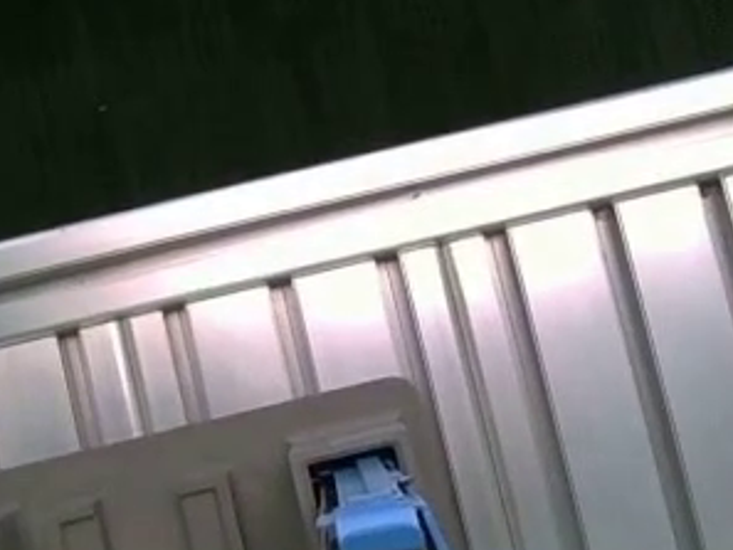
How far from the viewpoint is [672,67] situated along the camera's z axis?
1119 millimetres

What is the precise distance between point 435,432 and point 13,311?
0.155 metres

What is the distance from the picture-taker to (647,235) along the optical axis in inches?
13.98

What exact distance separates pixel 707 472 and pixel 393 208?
0.473 ft

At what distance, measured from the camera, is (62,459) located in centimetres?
33.1

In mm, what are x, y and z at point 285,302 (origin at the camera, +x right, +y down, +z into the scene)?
(-29, 10, 347)

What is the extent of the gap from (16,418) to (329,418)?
0.363 ft

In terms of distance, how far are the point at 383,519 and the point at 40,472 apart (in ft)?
0.540

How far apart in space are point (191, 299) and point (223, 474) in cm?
6.3

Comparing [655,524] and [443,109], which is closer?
[655,524]

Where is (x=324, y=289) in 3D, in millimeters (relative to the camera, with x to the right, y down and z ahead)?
(-15, 5, 347)

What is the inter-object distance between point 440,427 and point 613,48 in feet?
2.842

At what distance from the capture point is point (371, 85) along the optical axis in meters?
1.104

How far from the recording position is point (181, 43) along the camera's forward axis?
1102 mm

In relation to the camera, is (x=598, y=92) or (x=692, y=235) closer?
(x=692, y=235)

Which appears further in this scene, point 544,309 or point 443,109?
point 443,109

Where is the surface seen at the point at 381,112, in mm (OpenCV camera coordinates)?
(15, -182, 1103)

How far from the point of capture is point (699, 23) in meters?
1.123

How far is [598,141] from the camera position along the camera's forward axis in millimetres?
355

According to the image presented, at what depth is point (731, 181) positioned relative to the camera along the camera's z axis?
14.09 inches

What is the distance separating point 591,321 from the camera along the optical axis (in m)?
0.352
